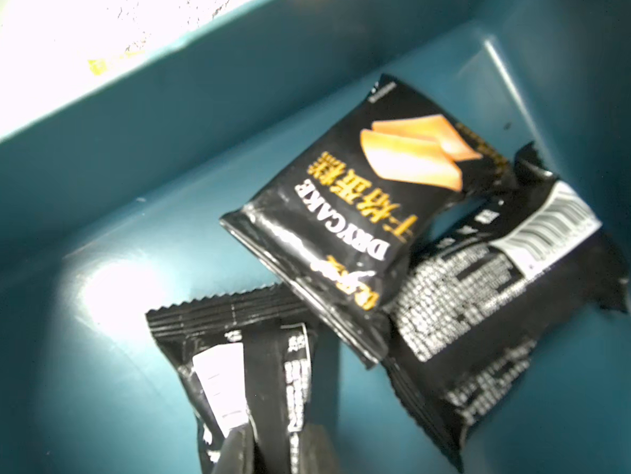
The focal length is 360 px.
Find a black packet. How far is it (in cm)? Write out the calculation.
Position in the image: (333, 224)
Edges: (296, 293), (462, 124)
Size in pixels = sqrt((462 - 296)^2 + (293 - 124)^2) = 237 px
Physical size: about 6.1 cm
Distance = focal length * physical size / size in pixels = 360 * 6.1 / 237 = 9.3 cm
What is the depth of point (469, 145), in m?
0.094
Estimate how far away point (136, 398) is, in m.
0.115
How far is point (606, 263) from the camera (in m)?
0.096
